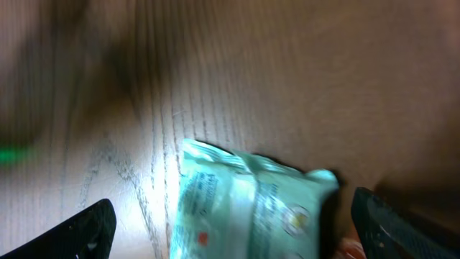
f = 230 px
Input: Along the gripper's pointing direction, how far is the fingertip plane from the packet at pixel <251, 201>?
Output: I'd say 0.9 cm.
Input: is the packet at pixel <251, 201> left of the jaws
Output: No.
